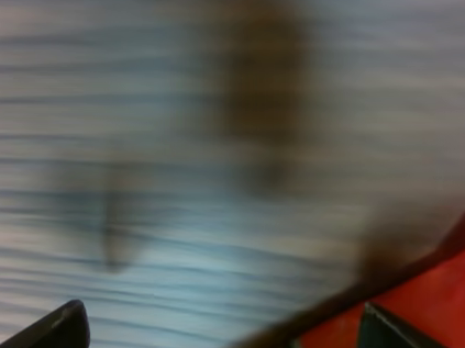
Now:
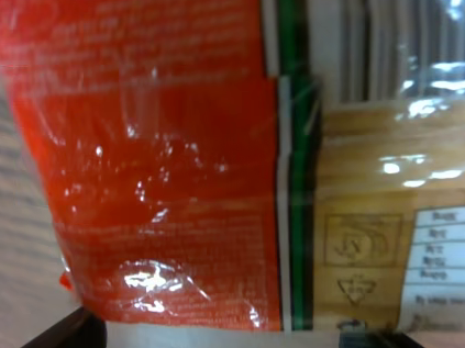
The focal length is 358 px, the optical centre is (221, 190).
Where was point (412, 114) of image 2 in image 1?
out of view
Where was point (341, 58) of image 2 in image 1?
out of view
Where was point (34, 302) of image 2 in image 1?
out of view
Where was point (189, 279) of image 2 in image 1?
out of view
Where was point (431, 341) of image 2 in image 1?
out of view
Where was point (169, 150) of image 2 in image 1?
out of view
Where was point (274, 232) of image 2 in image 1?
out of view
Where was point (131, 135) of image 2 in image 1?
out of view
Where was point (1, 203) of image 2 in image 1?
out of view
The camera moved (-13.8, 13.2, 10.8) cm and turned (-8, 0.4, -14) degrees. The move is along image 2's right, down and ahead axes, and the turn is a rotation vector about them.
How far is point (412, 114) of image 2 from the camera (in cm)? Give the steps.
In image 1: out of view, so can't triangulate
Depth by eye: about 6.4 cm
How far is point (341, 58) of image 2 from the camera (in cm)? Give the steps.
In image 1: out of view, so can't triangulate
Depth by eye: about 6.3 cm
